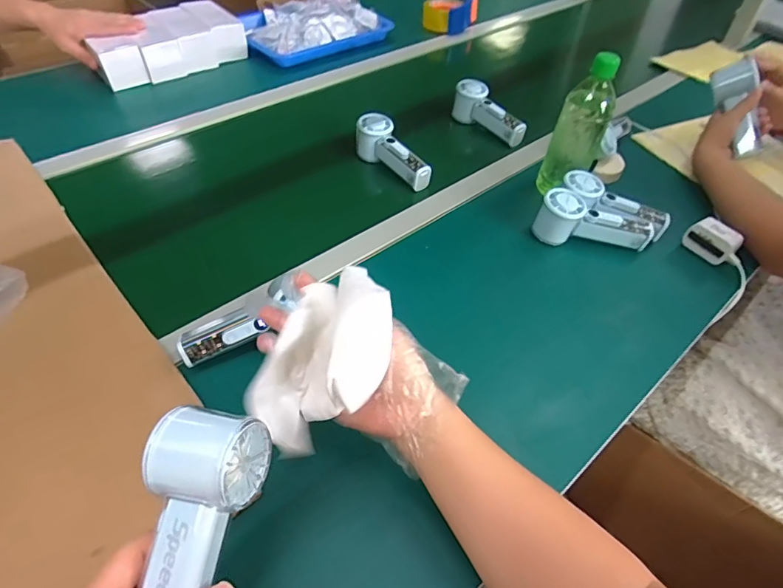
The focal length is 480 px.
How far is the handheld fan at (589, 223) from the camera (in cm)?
65.8
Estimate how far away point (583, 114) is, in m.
0.64
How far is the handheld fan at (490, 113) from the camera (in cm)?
85.2
